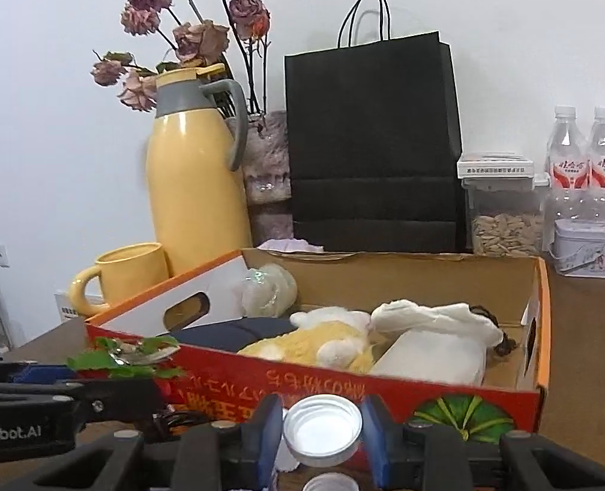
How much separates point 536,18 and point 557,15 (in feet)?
0.11

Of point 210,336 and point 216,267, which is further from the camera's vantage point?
point 216,267

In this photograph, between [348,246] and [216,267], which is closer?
[216,267]

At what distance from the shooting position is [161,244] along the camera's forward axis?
0.61 metres

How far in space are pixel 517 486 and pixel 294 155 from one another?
2.126 feet

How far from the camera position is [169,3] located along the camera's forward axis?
60.1 centimetres

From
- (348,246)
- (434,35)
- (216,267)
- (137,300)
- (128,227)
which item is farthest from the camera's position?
(128,227)

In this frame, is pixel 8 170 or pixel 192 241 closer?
pixel 192 241

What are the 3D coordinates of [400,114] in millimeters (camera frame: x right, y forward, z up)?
(132, 588, 182)

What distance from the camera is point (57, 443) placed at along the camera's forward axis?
0.12 meters

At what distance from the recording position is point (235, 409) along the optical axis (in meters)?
0.26

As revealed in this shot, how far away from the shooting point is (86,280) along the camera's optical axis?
519 millimetres

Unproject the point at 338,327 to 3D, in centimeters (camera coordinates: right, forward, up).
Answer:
(2.3, 29.1, -5.3)

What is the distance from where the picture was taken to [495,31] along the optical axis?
59.0 centimetres

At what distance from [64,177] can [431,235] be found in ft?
3.35

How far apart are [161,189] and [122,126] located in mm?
505

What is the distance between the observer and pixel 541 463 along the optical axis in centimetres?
7.3

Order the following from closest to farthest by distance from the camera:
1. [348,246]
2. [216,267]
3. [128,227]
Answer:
[216,267]
[348,246]
[128,227]

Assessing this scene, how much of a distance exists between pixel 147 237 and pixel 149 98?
0.45m

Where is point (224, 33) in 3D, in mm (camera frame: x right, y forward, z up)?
(-119, 613, 320)

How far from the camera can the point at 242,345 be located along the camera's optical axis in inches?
12.93

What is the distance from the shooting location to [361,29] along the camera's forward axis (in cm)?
68.8

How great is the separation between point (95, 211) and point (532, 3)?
1.08 meters
